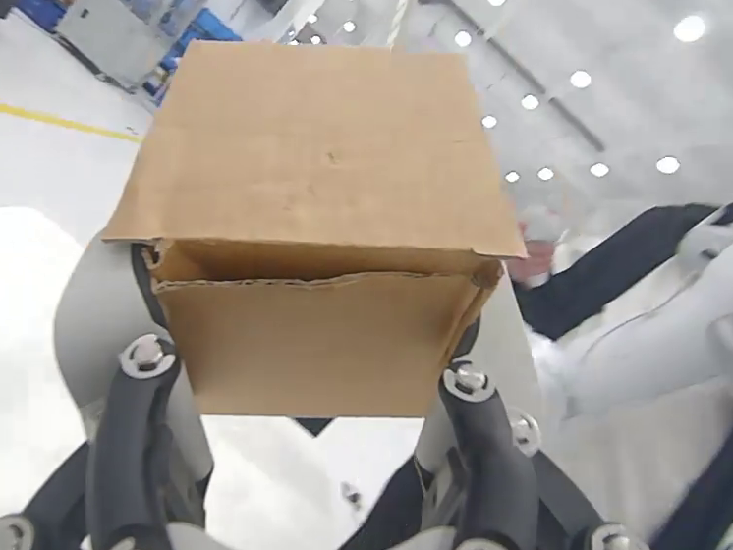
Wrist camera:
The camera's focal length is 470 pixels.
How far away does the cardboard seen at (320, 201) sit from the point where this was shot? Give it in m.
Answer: Around 0.098 metres.
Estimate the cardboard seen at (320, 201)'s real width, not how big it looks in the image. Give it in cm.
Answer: Around 8.5 centimetres.
